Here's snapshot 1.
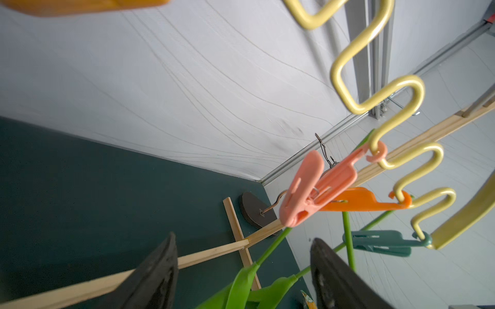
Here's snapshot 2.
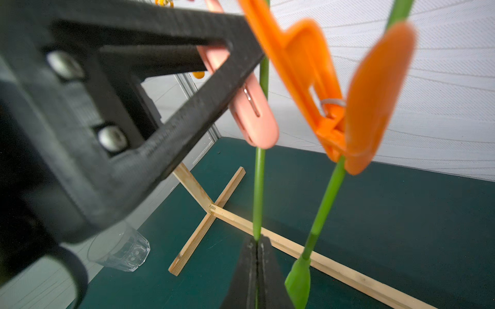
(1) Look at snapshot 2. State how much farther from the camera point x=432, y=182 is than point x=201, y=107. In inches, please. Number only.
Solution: 11.4
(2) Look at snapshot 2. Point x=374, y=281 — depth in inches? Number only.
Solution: 9.3
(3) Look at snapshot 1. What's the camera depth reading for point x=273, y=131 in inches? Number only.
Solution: 23.8
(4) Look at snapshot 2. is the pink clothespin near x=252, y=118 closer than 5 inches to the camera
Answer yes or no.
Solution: yes
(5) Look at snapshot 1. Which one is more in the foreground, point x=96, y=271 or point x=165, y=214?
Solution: point x=96, y=271
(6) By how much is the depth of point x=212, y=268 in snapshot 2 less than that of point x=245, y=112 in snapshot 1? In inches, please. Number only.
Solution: 5.0
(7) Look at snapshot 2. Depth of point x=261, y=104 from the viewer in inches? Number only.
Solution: 2.9
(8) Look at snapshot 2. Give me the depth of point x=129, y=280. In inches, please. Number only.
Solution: 15.4
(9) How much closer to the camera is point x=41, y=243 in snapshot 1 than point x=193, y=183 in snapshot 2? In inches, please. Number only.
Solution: 5.2
